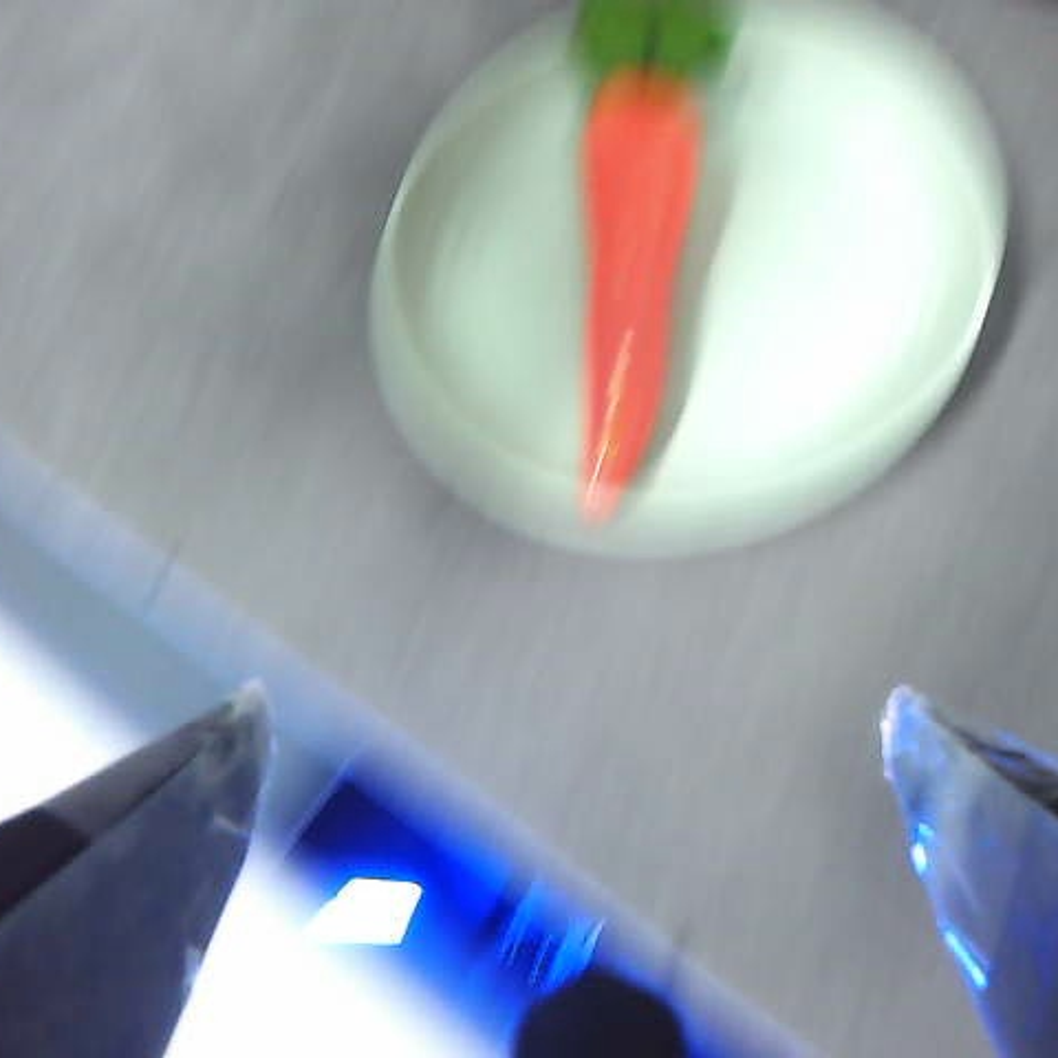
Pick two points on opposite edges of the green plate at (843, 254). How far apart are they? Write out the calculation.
Real size ≈ 21.2 cm
Opposite edges: (373, 302), (999, 260)
Apparent size = √((999 − 373)² + (302 − 260)²) = 627 px
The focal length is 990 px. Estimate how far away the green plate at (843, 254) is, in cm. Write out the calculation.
Distance = focal length × real size ÷ apparent size = 990 × 21.2 ÷ 627 = 33.5 cm
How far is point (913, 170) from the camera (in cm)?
32.6
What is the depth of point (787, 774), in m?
0.290
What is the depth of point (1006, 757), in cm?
8.8
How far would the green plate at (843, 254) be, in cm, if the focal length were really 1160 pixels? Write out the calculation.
Distance = focal length × real size ÷ apparent size = 1160 × 21.2 ÷ 627 = 39.2 cm
